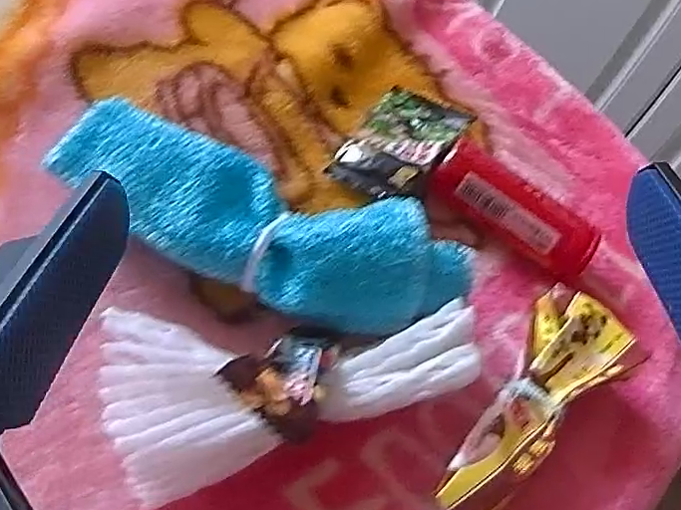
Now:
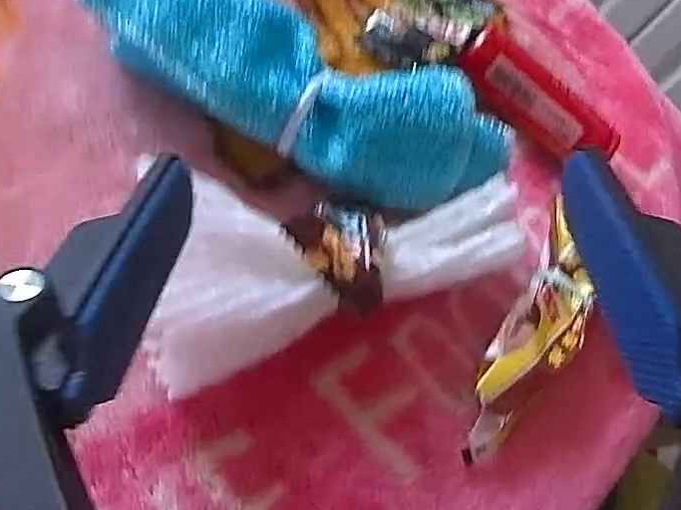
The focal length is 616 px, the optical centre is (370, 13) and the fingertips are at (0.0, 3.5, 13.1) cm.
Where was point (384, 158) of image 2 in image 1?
[338, 294]
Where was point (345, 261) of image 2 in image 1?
[278, 399]
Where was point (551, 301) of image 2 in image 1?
[521, 410]
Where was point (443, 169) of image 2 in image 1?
[399, 297]
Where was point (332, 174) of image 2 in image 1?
[291, 310]
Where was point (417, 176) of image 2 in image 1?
[374, 306]
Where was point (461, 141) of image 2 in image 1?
[415, 270]
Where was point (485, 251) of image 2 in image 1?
[437, 374]
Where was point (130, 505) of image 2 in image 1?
out of view
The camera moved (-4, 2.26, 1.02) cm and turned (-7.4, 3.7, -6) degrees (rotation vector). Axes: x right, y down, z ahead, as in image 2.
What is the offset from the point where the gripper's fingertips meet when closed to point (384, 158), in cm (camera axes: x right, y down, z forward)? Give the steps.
Same point in image 1: (338, 294)
Lens distortion: noticeable, but triangulation still works here
With the camera's turn undone = (338, 294) rotated by (7.4, -3.7, 6) degrees = (276, 198)
Parallax in x = 276 - 384 = -108 px
Pixels from centre = 276 - 370 = -94 px
Depth = (focal length * move right - pixels from centre * move ahead) / parallax = (616 * (-4) - (-94) * 1.02) / (-108) = (-2464 - (-95.88)) / (-108) = -2368.12 / (-108) = 21.9 cm
Right of the camera = (x - centre x) * depth / focal length = (384 - 370) * 21.9 / 616 = 0.5 cm
Down from the camera = (y - centre y) * depth / focal length = (158 - 13) * 21.9 / 616 = 5.2 cm
From the fingertips = (right, down, depth) - fingertips = (0.5, 5.2, 21.9) - (0.0, 3.5, 13.1) = (0.5, 1.7, 8.8) cm
Would closing now pinch that exact spot? no
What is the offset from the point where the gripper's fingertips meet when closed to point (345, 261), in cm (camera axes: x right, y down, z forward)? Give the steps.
Same point in image 1: (278, 399)
Lens distortion: too large to triangulate
Estimated depth: about 15.1 cm
Right of the camera: about -0.7 cm
Down from the camera: about 6.5 cm
From the fingertips = (right, down, depth) - fingertips = (-0.7, 6.5, 15.1) - (0.0, 3.5, 13.1) = (-0.7, 3.0, 2.0) cm
Would closing now pinch that exact spot? no
